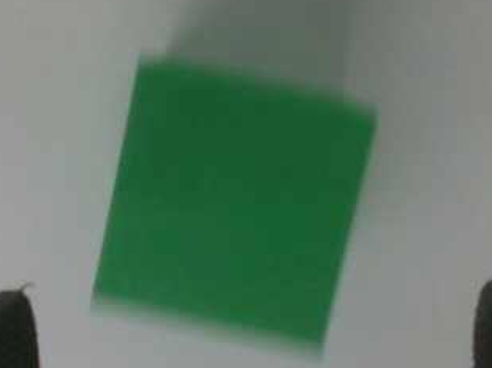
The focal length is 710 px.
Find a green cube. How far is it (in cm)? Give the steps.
Location: (246, 152)
Edges: (208, 319), (259, 83)
Apparent span = sqrt((259 - 208)^2 + (319 - 83)^2) = 241 px
Actual span ≈ 5.0 cm
Depth = focal length * actual span / apparent span = 710 * 5.0 / 241 = 14.7 cm
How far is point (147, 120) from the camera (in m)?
0.14
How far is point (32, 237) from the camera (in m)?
0.20
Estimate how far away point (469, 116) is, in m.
0.19
